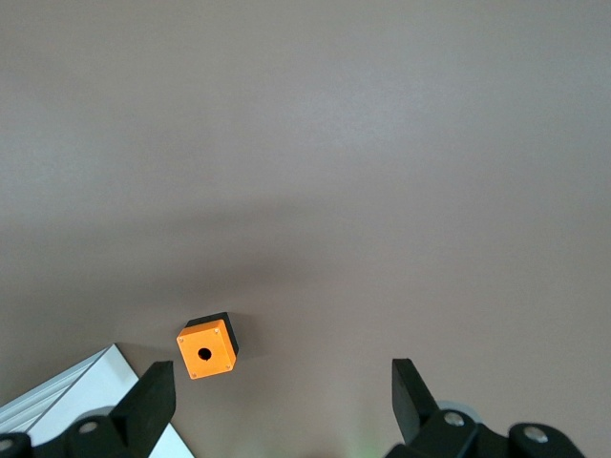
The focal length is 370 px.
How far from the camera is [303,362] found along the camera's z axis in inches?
25.99

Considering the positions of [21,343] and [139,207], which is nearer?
[139,207]

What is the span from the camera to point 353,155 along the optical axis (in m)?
0.587

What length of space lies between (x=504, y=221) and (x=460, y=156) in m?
0.133

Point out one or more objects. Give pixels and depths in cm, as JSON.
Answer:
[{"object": "cabinet", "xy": [82, 391], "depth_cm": 53.4}, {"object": "orange cube", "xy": [206, 348], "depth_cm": 60.2}]

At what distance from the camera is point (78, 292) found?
63.4cm

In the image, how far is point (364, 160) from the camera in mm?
589

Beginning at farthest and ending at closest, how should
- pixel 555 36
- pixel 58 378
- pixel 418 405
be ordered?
pixel 58 378 → pixel 555 36 → pixel 418 405

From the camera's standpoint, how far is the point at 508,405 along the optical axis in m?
0.677

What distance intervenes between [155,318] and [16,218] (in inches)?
11.00

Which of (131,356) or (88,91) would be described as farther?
(131,356)

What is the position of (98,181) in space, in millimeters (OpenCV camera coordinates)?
(-340, -79, 597)

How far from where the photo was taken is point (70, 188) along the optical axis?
0.599 metres

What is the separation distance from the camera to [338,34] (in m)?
0.551

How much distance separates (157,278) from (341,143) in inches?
15.06

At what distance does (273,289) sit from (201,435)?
32.4 centimetres

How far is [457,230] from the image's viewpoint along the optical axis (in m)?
0.611

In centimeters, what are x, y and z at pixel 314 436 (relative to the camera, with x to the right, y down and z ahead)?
(1.3, 38.9, 69.2)
